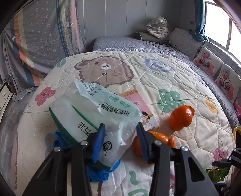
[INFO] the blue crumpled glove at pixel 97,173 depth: 9.2 cm
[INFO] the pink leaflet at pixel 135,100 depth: 17.8 cm
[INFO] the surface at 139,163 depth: 12.2 cm
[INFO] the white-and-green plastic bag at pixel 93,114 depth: 11.0 cm
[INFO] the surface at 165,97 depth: 22.1 cm
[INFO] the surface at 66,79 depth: 26.2 cm
